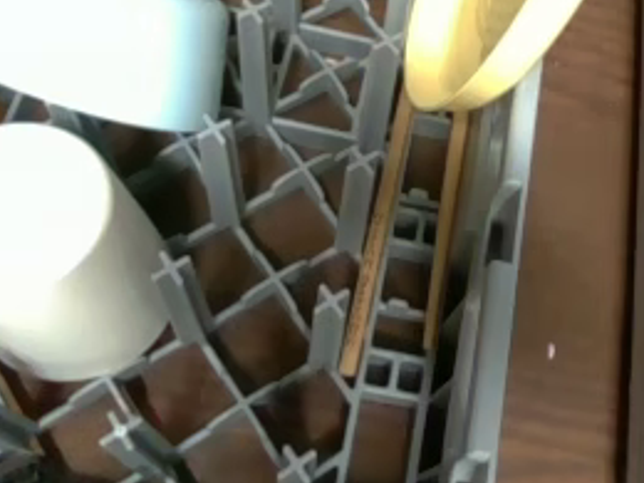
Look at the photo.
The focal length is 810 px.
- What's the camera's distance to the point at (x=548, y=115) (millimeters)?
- I'd estimate 406 mm.
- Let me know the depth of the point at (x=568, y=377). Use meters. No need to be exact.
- The point at (x=568, y=377) sits about 0.35 m away.
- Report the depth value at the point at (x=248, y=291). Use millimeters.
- Roughly 352 mm.
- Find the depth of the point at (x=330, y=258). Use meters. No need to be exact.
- That's 0.36 m.
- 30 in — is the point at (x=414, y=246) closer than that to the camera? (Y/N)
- Y
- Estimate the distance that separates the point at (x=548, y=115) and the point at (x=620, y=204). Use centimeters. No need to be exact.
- Roughly 6 cm in a straight line.
